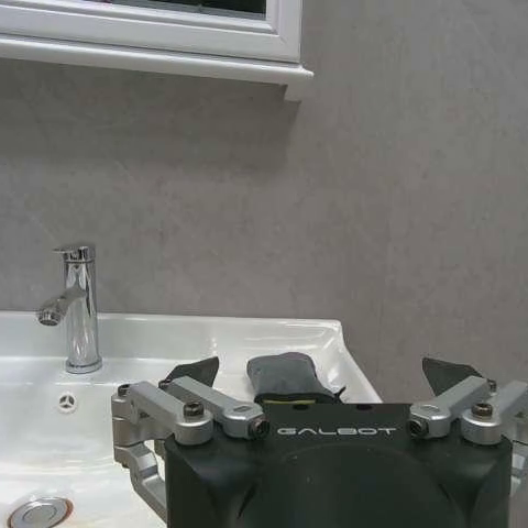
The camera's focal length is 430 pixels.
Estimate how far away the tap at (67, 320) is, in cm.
64.8
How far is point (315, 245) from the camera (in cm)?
73.4
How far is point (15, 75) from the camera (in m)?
0.64
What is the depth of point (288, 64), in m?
0.59
